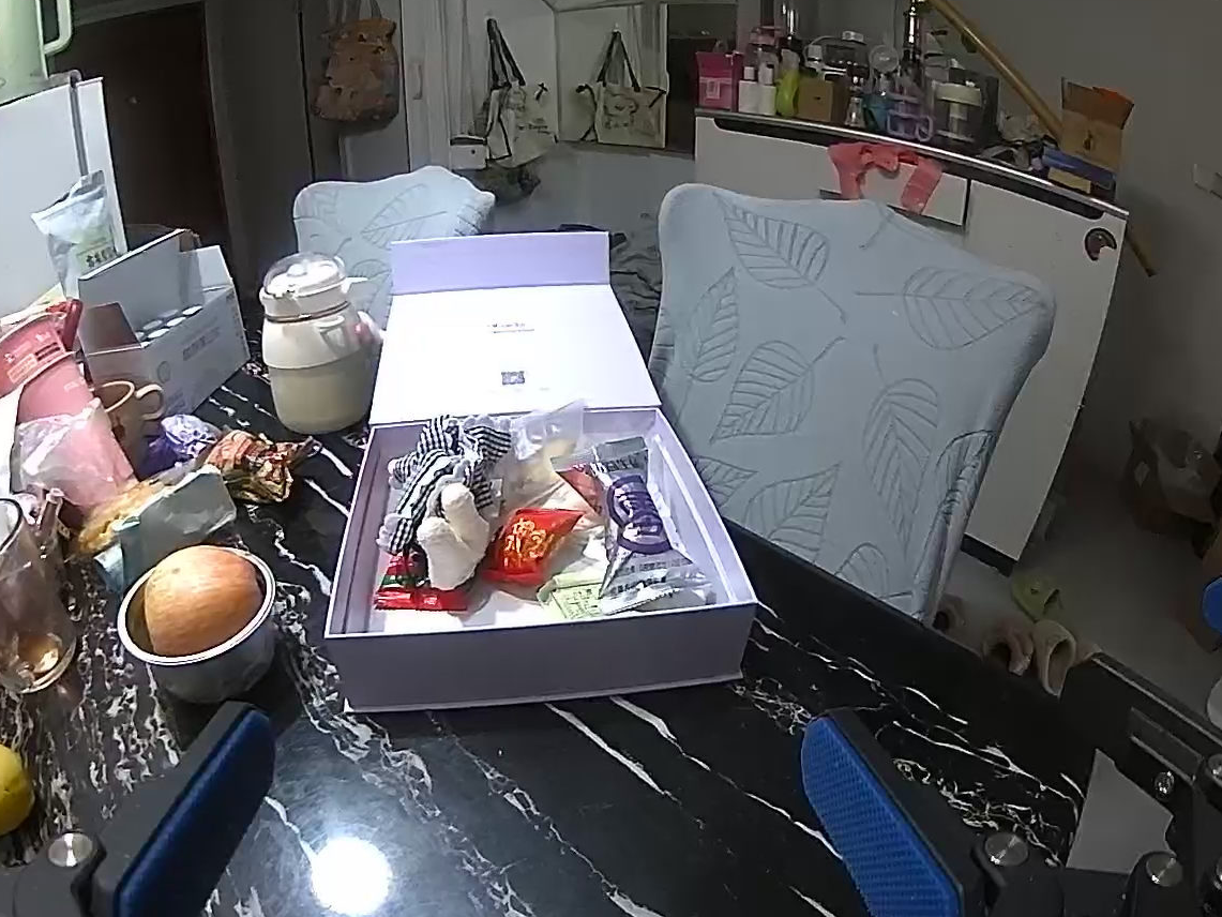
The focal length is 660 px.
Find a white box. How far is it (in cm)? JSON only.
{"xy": [501, 325], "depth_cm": 57.9}
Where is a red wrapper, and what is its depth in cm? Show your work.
Pixel: (519, 552)
Edge pixels: (505, 583), (549, 508)
Size in the image = sqrt((549 - 505)^2 + (583 - 508)^2) = 87 px
Real size: about 5.7 cm
Distance from the camera = focal length * real size / size in the image = 660 * 5.7 / 87 = 43.2 cm
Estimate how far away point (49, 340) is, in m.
0.425
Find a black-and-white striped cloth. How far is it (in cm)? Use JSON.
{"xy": [454, 450], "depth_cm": 41.8}
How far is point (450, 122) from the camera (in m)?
1.817
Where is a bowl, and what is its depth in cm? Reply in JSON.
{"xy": [204, 677], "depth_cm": 31.3}
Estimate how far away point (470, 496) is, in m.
0.379
